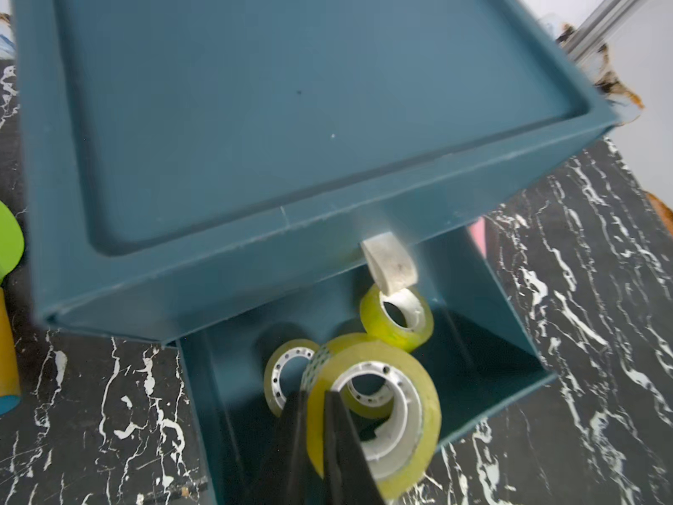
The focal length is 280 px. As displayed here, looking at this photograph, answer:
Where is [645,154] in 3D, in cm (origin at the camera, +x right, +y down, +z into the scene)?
(50.3, -15.1, 49.5)

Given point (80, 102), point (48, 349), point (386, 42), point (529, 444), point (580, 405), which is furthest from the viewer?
point (580, 405)

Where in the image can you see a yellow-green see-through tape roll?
(377, 411)

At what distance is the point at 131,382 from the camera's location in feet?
0.76

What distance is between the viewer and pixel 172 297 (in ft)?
0.24

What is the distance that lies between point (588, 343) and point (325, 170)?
0.41 metres

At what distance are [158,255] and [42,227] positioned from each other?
1.00 inches

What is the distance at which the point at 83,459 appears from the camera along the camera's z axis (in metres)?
0.21

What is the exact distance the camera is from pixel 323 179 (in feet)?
0.26

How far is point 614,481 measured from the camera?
0.30 meters

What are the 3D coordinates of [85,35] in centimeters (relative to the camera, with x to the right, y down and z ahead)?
(-7.6, -6.1, 7.8)

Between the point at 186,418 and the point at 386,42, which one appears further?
the point at 186,418

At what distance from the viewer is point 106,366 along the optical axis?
0.23 metres

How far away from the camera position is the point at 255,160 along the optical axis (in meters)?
0.08

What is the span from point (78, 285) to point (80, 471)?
25.8 centimetres

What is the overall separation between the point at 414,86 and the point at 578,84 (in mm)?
62

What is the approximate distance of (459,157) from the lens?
8.8 cm

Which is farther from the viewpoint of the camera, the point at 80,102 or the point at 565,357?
the point at 565,357
